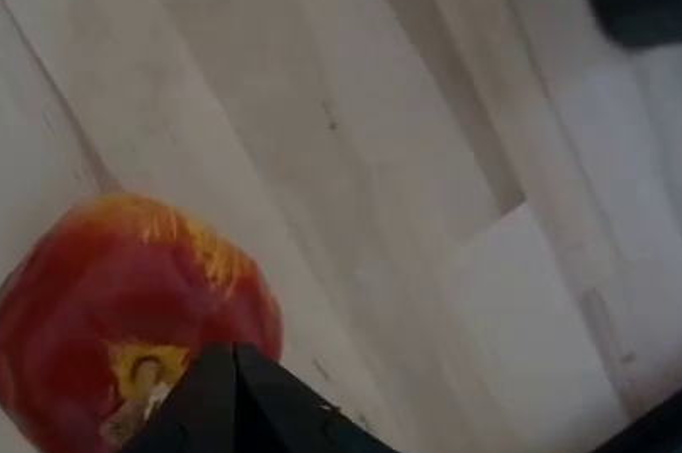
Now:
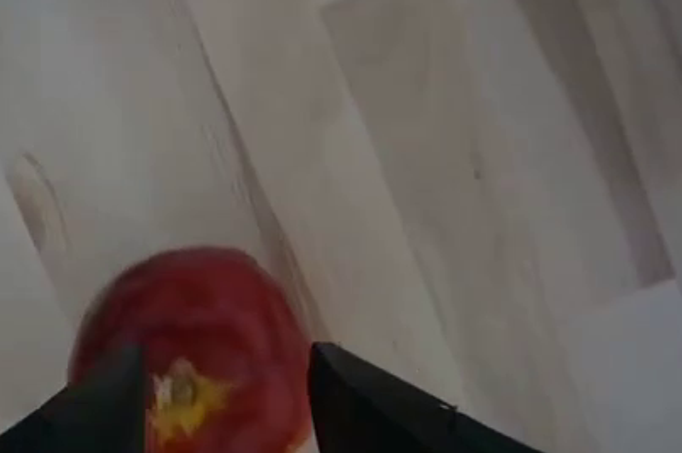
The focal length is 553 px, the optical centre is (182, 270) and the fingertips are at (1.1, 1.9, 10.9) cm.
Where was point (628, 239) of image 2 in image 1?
[482, 169]
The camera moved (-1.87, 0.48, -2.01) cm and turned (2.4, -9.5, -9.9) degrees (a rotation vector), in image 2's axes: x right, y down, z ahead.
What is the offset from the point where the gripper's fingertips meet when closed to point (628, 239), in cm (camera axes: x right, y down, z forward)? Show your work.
Match in image 1: (482, 169)
Lens distortion: small
Corrected for the turn = (482, 169) rotated by (-2.4, 9.5, 9.9) degrees = (624, 250)
Disparity in y = 250 − 239 = 11 px
Pixels from centre = 250 − 270 = -20 px
Depth = (focal length × move down − pixels from centre × move ahead) / disparity = (553 × 0.48 − (-20) × (-2.01)) / 11 = (265.44 − 40.2) / 11 = 225.24 / 11 = 20.5 cm
Right of the camera ≈ 16.8 cm
Down from the camera ≈ -1.2 cm
Offset = (right, down, depth) − fingertips = (16.8, -1.2, 20.5) − (1.1, 1.9, 10.9) = (15.7, -3.1, 9.6) cm
Between the fingers? no
